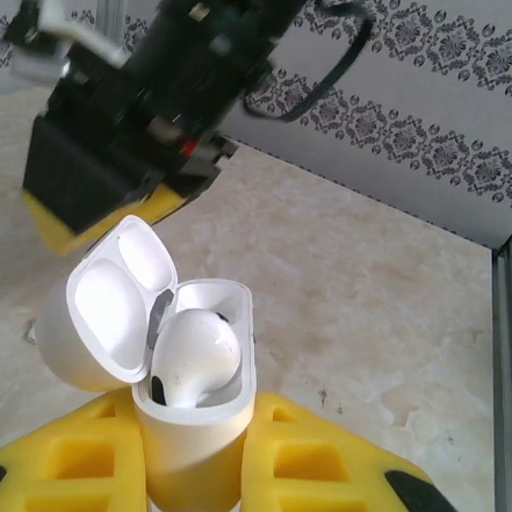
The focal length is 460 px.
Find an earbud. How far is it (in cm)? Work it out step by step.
Position in the image: (196, 347)
Endpoints: (152, 358), (239, 358)
Size in the image = 239 − 152 = 87 px
Physical size ≈ 1.5 cm
Depth = focal length × physical size ÷ size in the image = 460 × 1.5 ÷ 87 = 7.9 cm
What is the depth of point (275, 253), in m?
0.493
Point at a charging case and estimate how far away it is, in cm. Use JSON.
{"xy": [94, 345], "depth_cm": 7.0}
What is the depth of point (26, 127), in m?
0.610
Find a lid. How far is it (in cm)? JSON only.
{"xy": [99, 319], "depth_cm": 8.0}
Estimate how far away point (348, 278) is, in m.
0.485
